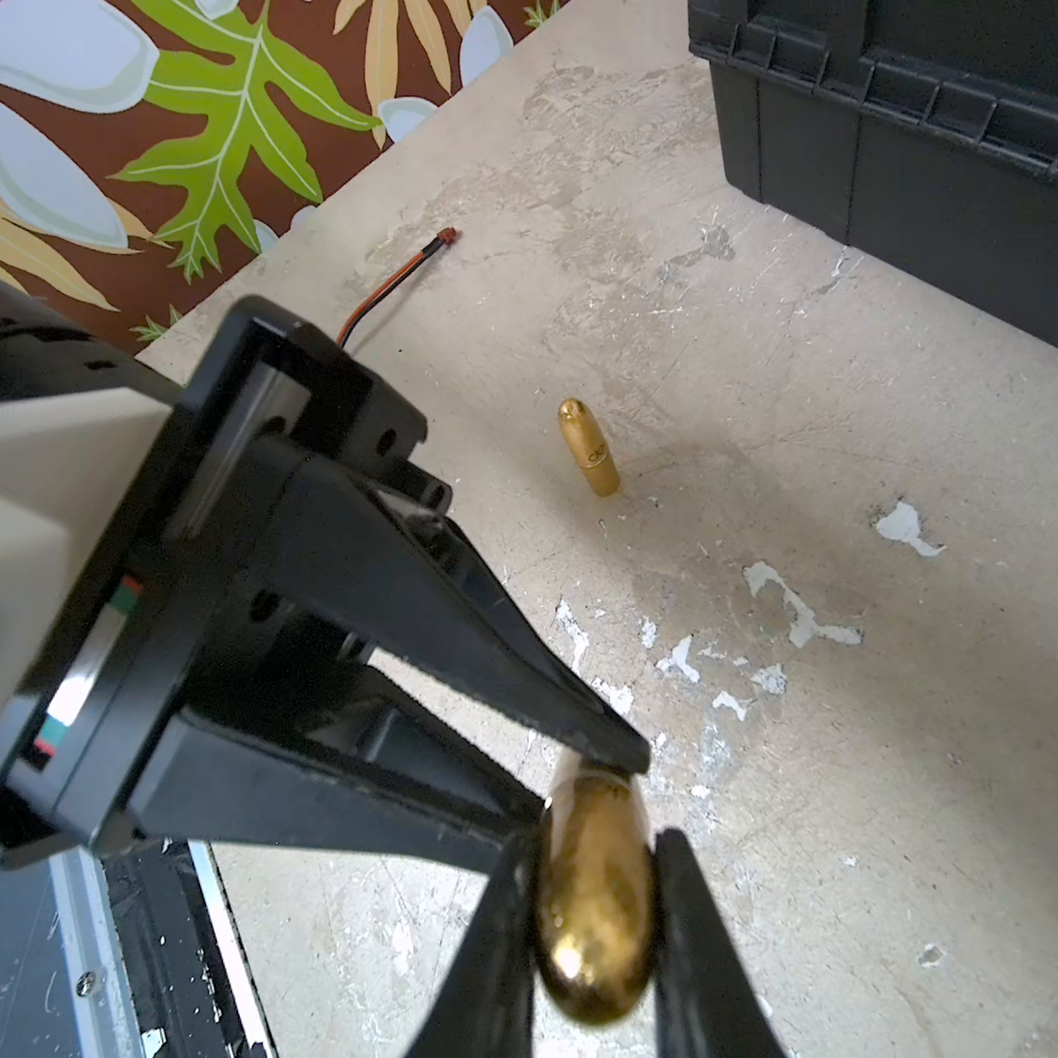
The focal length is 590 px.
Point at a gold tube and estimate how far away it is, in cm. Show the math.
Position in the image: (593, 909)
Edges: (536, 886), (653, 886)
Size in the image = 653 - 536 = 117 px
Physical size ≈ 1.5 cm
Depth = focal length * physical size / size in the image = 590 * 1.5 / 117 = 7.6 cm
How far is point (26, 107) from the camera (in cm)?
44.3
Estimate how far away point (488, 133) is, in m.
0.540
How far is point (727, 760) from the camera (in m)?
0.276
